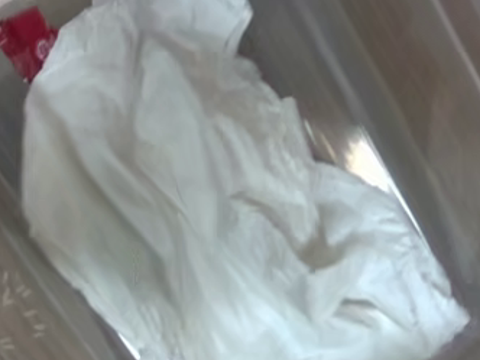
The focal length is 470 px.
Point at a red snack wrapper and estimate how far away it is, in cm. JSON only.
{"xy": [25, 36], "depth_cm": 18.0}
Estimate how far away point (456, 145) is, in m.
0.245
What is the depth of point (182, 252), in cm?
20.0
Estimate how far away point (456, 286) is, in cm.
25.3
